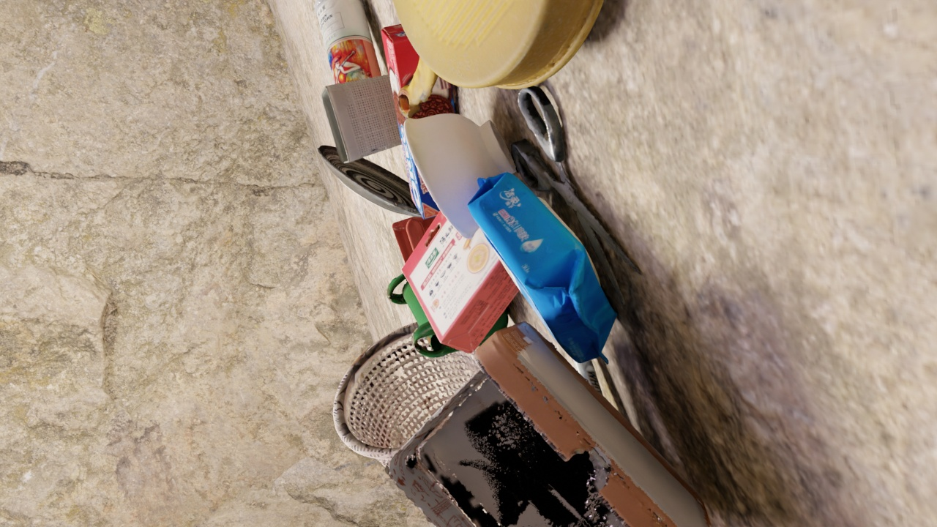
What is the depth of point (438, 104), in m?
0.698
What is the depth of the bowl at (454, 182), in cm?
58.2
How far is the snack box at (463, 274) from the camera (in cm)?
66.9
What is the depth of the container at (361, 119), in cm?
81.6
